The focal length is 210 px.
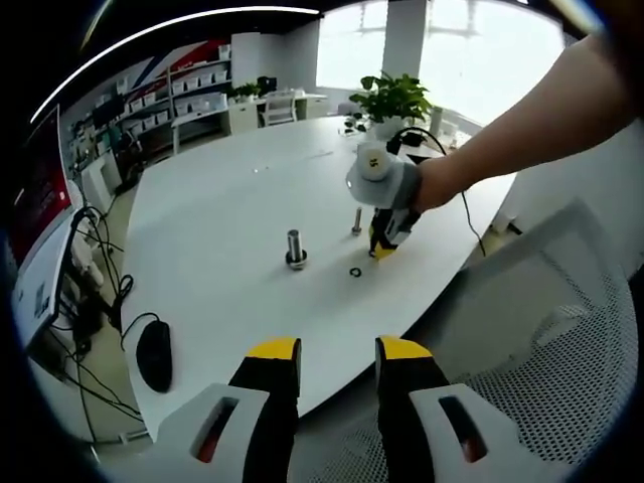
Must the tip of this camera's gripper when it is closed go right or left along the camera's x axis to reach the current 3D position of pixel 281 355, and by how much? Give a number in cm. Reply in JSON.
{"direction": "left", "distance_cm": 2.0}

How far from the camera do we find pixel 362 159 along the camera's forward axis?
214mm

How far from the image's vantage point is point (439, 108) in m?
0.977

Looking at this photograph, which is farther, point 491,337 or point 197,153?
point 197,153

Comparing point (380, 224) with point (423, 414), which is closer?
point (423, 414)

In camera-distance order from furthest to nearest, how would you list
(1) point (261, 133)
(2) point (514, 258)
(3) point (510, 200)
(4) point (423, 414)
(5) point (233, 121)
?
1. (5) point (233, 121)
2. (3) point (510, 200)
3. (1) point (261, 133)
4. (2) point (514, 258)
5. (4) point (423, 414)

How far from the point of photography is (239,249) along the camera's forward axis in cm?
37.7

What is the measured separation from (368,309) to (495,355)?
0.195 meters

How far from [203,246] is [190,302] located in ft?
0.440

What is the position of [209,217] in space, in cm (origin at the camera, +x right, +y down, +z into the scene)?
(-29.2, -6.2, 44.3)

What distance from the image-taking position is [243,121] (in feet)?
9.005

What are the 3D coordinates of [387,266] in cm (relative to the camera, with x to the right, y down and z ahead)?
(9.8, 3.9, 36.4)

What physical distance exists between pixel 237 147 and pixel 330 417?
99.4cm

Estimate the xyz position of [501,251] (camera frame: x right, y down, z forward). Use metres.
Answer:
(0.312, 0.013, 0.301)

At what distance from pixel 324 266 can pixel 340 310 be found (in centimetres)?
8.7

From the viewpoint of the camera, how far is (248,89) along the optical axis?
243.8cm

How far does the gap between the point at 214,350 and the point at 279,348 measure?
0.229 metres

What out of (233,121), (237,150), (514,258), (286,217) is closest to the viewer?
(514,258)

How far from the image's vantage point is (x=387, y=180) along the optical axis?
0.226 metres

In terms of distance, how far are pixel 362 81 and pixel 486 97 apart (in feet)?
5.674

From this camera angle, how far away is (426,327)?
0.287 metres

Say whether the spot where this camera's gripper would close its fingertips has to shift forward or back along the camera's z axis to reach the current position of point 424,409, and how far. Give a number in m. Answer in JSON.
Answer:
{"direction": "back", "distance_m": 0.077}

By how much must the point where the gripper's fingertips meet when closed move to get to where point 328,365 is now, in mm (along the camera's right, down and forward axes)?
(-2, 105, 115)

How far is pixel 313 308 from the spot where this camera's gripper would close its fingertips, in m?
0.184

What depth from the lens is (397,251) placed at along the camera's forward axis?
0.391 meters

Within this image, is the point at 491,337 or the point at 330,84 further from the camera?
the point at 330,84

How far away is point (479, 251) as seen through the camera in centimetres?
39.7
